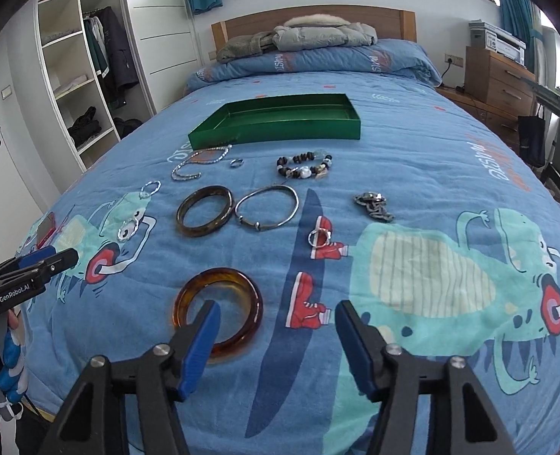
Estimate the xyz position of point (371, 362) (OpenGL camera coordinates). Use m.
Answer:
(0.032, -0.046, -0.066)

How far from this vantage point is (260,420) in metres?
0.118

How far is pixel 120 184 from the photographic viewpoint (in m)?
0.385

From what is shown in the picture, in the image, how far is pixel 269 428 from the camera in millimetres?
113

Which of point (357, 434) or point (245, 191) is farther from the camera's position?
point (245, 191)

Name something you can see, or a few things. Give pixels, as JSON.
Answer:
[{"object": "thin silver bangle", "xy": [267, 207]}, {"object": "darker bangle", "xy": [204, 211]}, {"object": "green tray", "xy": [282, 117]}, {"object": "amber bangle", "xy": [217, 313]}, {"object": "small ring", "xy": [237, 162]}, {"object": "chunky link chain", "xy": [374, 206]}]

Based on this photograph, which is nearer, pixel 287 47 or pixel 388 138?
pixel 388 138

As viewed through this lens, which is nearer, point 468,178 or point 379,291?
point 379,291

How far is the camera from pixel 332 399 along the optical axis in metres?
0.119

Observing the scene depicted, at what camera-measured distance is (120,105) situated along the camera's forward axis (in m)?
1.202

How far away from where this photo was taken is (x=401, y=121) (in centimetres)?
41.3

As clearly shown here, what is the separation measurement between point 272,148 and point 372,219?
0.659 feet

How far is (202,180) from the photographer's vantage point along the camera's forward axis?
12.58 inches

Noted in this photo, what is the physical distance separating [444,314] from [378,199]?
13.0 cm

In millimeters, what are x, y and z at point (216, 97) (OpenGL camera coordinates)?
(-251, 523, -804)

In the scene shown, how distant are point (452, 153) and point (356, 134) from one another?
17.3 cm

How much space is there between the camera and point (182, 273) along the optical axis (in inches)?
8.26

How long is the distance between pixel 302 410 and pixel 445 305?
0.441 ft
